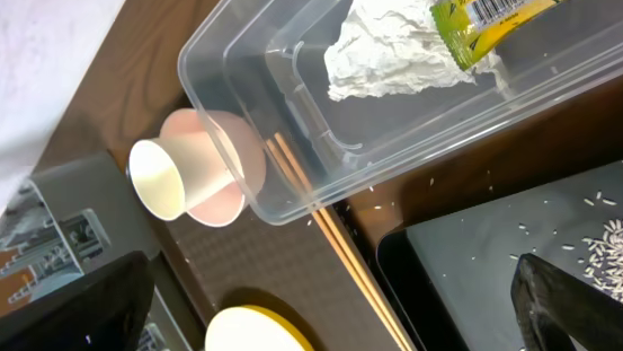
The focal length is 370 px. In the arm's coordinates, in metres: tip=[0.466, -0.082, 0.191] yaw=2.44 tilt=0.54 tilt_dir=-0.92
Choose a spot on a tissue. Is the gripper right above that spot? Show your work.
Tissue: pixel (405, 33)
Going straight down, the gripper lands at: (468, 127)
Offset right in the picture ≈ -0.044 m
Offset up in the picture ≈ 0.061 m
Picture right, in the arm's axes = (cos(yaw), sin(yaw)) = (cos(2.44), sin(2.44)) = (-0.764, 0.645)
Picture up, in the arm's axes = (-sin(yaw), cos(yaw)) = (-0.645, -0.764)
Move = offset right × picture right + offset up × picture up = -0.044 × (-0.764, 0.645) + 0.061 × (-0.645, -0.764) = (-0.006, -0.075) m
New position = tip + move = (0.466, -0.082) + (-0.006, -0.075) = (0.460, -0.157) m
Length of the move = √((-0.006)² + (-0.075)²) = 0.075 m
Lined up (within 0.02 m)? 0.075 ≥ 0.02, so no
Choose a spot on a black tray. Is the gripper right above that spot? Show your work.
Black tray: pixel (479, 277)
Going straight down, the gripper lands at: (468, 127)
Offset right in the picture ≈ 0.021 m
Offset up in the picture ≈ -0.121 m
Picture right, in the arm's axes = (cos(yaw), sin(yaw)) = (cos(2.44), sin(2.44)) = (-0.764, 0.645)
Picture up, in the arm's axes = (-sin(yaw), cos(yaw)) = (-0.645, -0.764)
Move = offset right × picture right + offset up × picture up = 0.021 × (-0.764, 0.645) + (-0.121) × (-0.645, -0.764) = (0.062, 0.106) m
New position = tip + move = (0.466, -0.082) + (0.062, 0.106) = (0.528, 0.024) m
Length of the move = √(0.062² + 0.106²) = 0.123 m
Lined up (within 0.02 m)? 0.123 ≥ 0.02, so no
